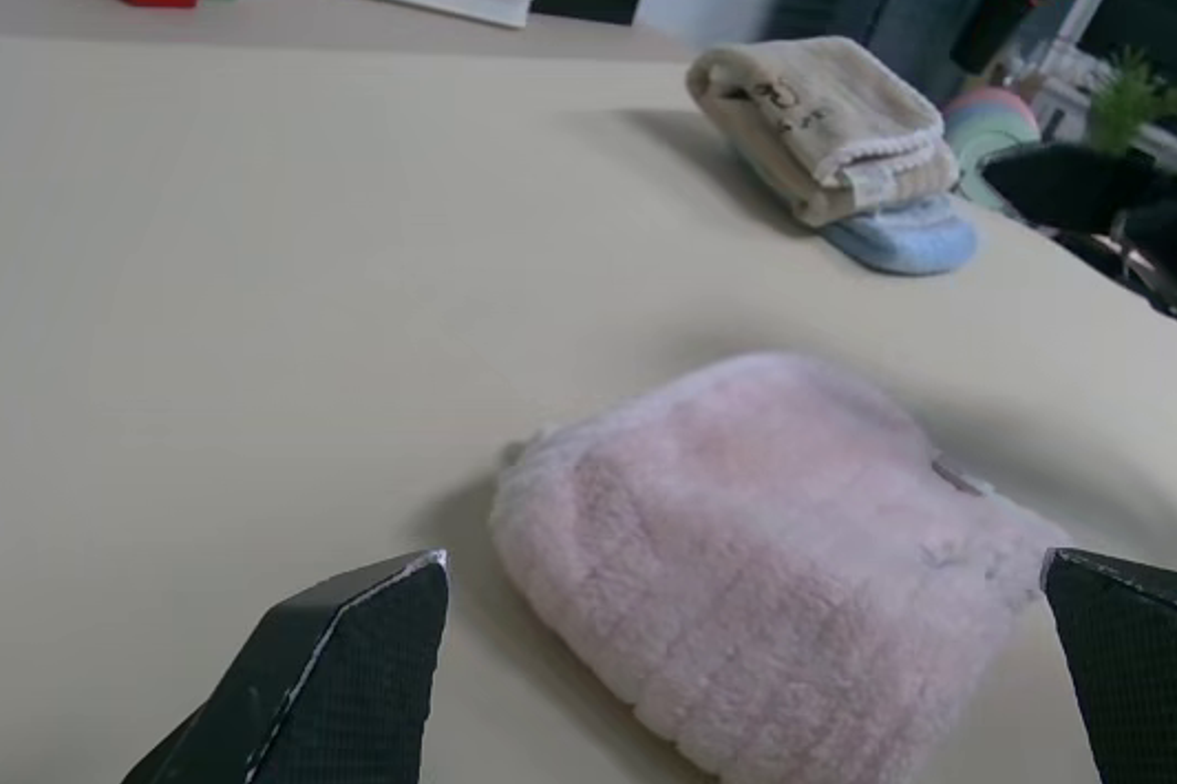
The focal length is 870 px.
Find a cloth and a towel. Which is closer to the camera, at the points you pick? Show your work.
Cloth: at (919, 237), depth ≈ 54.2 cm
Towel: at (747, 544), depth ≈ 20.3 cm
Depths: 20.3 < 54.2
Closer to the camera: towel
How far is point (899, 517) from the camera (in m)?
0.242
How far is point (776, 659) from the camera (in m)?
0.188
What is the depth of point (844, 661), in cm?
18.7
